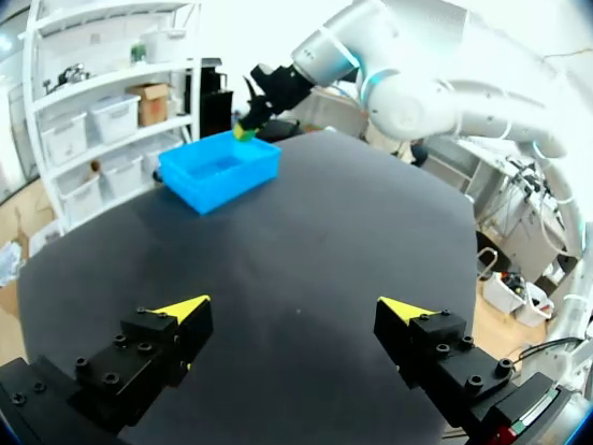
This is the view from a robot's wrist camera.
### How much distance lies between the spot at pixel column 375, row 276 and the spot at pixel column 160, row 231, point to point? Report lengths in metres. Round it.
Straight line: 0.37 metres.

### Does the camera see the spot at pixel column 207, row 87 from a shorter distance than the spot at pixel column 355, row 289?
No.

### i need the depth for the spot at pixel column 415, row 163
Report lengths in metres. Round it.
Approximately 2.15 metres.

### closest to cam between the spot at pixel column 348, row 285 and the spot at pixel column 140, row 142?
The closer one is the spot at pixel column 348, row 285.

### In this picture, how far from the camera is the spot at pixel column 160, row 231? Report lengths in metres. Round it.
The spot at pixel column 160, row 231 sits about 0.34 metres away.

